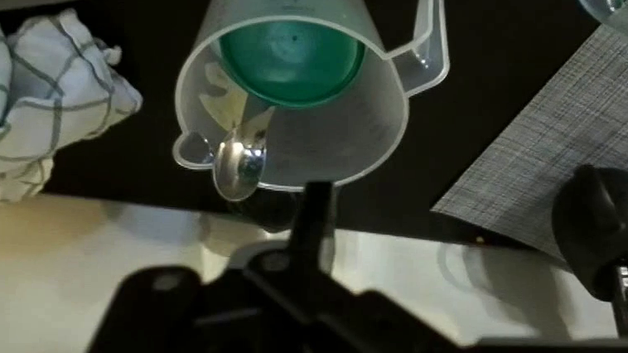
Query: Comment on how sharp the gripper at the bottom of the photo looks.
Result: The gripper is dark and out of focus, so its edges look blurry.
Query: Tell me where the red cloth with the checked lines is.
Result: The cloth with the checked lines is at the left edge of the photo, but it is white with dark lines rather than red.
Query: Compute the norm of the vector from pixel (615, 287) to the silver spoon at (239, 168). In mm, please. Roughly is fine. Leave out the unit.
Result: 365
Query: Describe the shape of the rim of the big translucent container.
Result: The rim is round, with a small pouring spout on one side and a handle on another.
